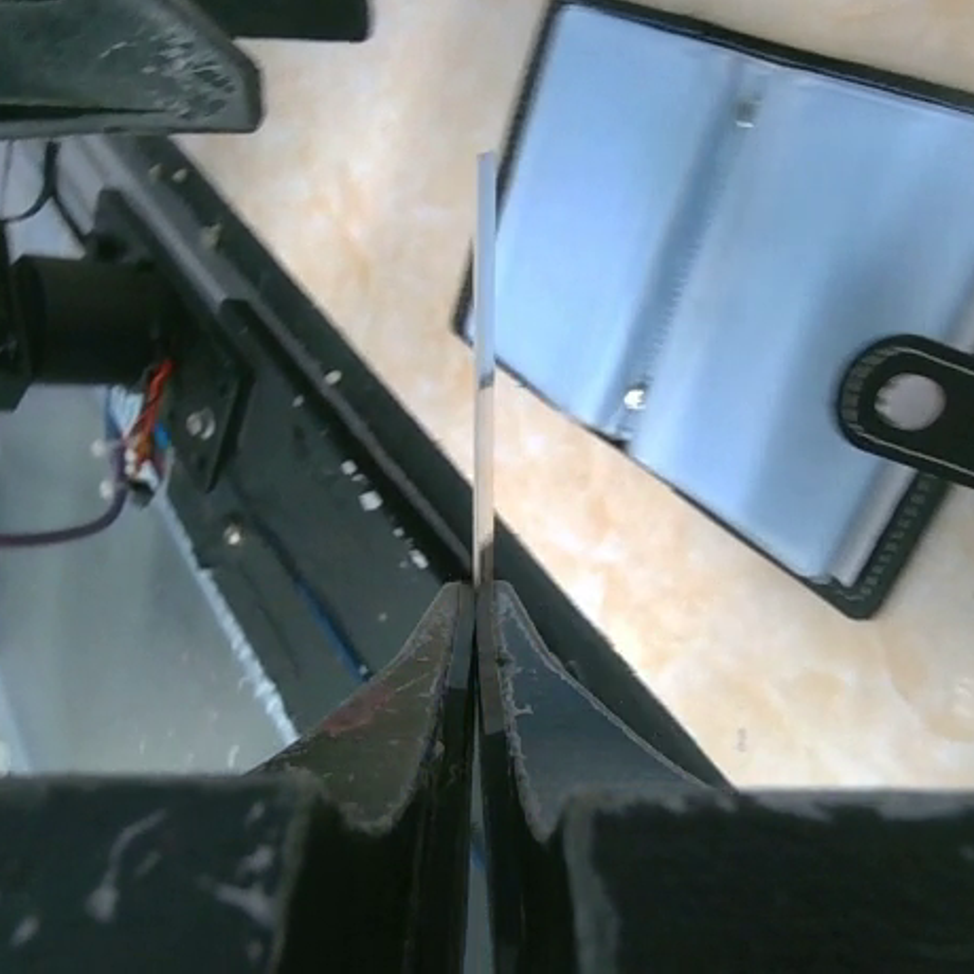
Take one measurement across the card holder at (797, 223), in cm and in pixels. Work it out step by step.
Real size ≈ 10.3 cm
Edges: (719, 520), (843, 62)
Size in the image = √((843 - 719)² + (520 - 62)²) = 474 px
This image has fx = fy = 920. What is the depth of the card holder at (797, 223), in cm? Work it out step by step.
Depth = focal length × real size / size in the image = 920 × 10.3 / 474 = 20.0 cm
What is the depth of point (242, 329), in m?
0.41
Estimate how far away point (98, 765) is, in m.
0.58
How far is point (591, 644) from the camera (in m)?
0.27
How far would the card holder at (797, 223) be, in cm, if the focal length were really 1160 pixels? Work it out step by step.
Depth = focal length × real size / size in the image = 1160 × 10.3 / 474 = 25.2 cm
